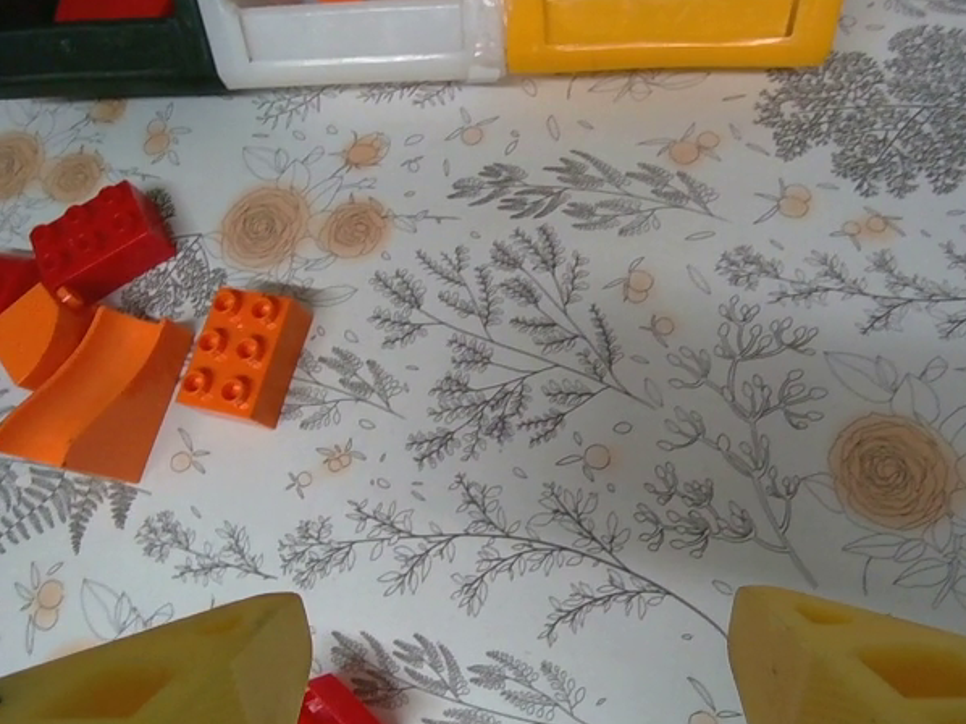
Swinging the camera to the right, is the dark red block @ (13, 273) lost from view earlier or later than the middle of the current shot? Earlier.
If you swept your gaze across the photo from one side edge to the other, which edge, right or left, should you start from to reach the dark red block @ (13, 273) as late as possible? Right.
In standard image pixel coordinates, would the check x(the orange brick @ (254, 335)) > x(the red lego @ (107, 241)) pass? Yes.
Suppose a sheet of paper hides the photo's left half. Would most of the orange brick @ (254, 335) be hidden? Yes.
